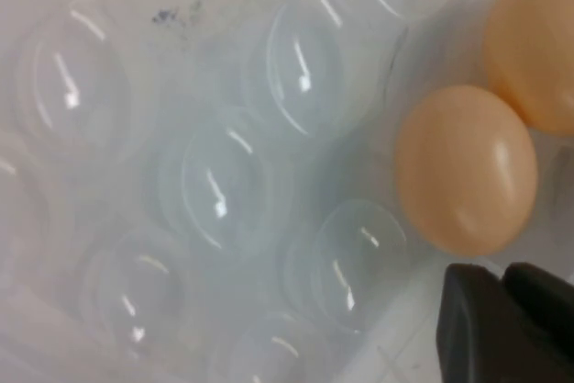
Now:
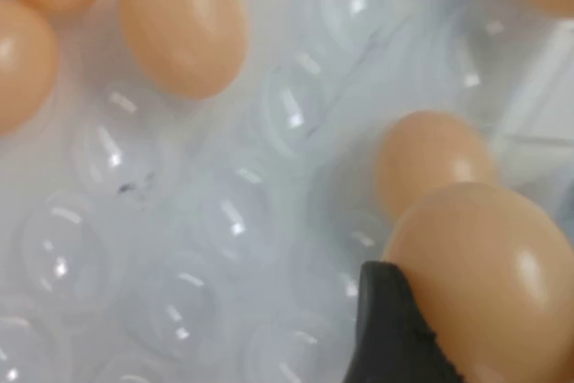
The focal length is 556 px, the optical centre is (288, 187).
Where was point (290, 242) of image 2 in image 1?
[353, 115]
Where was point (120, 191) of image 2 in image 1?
[159, 18]
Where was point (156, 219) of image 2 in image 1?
[197, 61]
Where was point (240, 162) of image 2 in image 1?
[312, 5]
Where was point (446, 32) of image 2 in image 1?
out of view
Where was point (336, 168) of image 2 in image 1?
[424, 33]
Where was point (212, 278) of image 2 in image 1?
[254, 146]
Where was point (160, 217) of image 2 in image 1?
[203, 59]
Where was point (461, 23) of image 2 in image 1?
out of view
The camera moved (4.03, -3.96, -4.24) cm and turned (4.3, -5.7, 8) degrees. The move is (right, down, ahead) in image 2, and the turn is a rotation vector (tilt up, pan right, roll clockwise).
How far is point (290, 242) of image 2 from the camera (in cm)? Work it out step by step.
Same point in image 1: (353, 115)
Lens distortion: small
Without the rotation = (353, 115) rotated by (-4.3, 5.7, -8) degrees = (401, 144)
Disparity in x = 401 - 290 = 111 px
Pixels from centre = 401 - 288 = 113 px
Depth = (focal length * move right - pixels from centre * move ahead) / disparity = (556 * 4.03 - 113 * (-4.24)) / 111 = (2240.68 - (-479.12)) / 111 = 2719.8 / 111 = 24.5 cm
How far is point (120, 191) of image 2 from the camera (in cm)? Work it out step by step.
Same point in image 1: (159, 18)
Lens distortion: small
Without the rotation = (159, 18) rotated by (-4.3, 5.7, -8) degrees = (199, 80)
Disparity in y = 80 - 191 = -111 px
Pixels from centre = 80 - 187 = -107 px
Depth = (focal length * move down - pixels from centre * move ahead) / disparity = (556 * (-3.96) - (-107) * (-4.24)) / (-111) = (-2201.76 - 453.68) / (-111) = -2655.44 / (-111) = 23.9 cm
